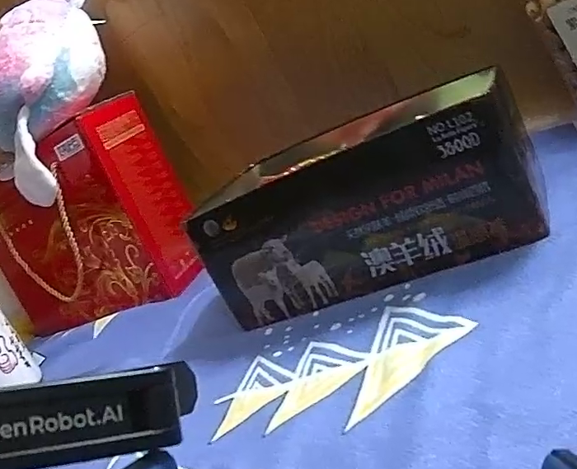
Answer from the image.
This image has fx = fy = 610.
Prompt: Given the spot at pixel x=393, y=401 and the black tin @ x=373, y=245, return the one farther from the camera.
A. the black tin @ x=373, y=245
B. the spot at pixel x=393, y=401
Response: A. the black tin @ x=373, y=245

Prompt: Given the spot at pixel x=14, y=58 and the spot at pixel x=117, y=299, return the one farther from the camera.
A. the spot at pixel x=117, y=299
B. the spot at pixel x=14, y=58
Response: A. the spot at pixel x=117, y=299

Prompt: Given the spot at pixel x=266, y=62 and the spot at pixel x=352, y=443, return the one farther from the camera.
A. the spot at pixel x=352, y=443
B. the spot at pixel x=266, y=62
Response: B. the spot at pixel x=266, y=62

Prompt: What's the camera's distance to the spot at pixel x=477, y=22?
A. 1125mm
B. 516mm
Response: B. 516mm

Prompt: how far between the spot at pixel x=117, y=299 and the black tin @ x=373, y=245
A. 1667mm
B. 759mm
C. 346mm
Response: C. 346mm

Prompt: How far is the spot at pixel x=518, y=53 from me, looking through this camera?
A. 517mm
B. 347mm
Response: A. 517mm

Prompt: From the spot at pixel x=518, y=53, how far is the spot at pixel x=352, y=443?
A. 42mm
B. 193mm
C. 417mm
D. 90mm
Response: C. 417mm

